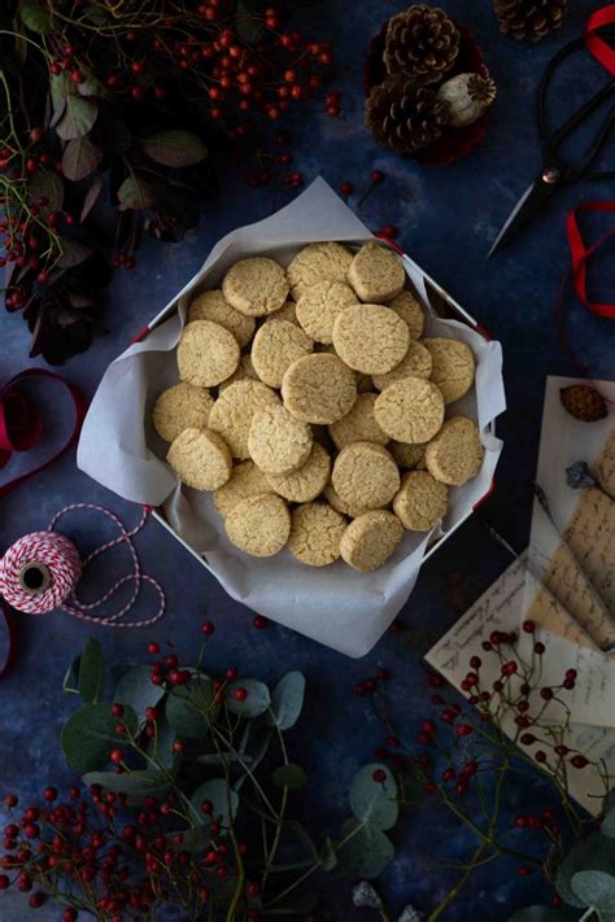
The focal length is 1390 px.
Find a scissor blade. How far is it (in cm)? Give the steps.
Position in the image: (523, 213)
Endpoints: (487, 257), (548, 183)
Apparent size = √((548 - 487)² + (257 - 183)²) = 96 px
Real size ≈ 5.9 cm
Distance from the camera = focal length × real size / apparent size = 1390 × 5.9 / 96 = 85.4 cm
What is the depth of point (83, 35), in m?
0.77
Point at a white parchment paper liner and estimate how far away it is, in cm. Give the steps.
Position in the image: (195, 514)
Endpoints: (203, 265), (354, 654)
Apparent size = √((354 - 203)² + (654 - 265)²) = 417 px
Real size ≈ 24.4 cm
Distance from the camera = focal length × real size / apparent size = 1390 × 24.4 / 417 = 81.3 cm
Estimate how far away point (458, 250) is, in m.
0.87
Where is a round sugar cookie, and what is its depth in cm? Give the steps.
Position in the image: (240, 413)
Endpoints: (226, 441), (256, 381)
Apparent size = √((256 - 226)² + (441 - 381)²) = 67 px
Real size ≈ 3.9 cm
Distance from the camera = focal length × real size / apparent size = 1390 × 3.9 / 67 = 80.9 cm
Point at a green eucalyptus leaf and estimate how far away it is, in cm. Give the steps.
Position in the image: (131, 783)
Endpoints: (83, 778), (169, 787)
Apparent size = √((169 - 83)² + (787 - 778)²) = 86 px
Real size ≈ 5.1 cm
Distance from the camera = focal length × real size / apparent size = 1390 × 5.1 / 86 = 82.4 cm
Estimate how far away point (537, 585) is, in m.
0.87
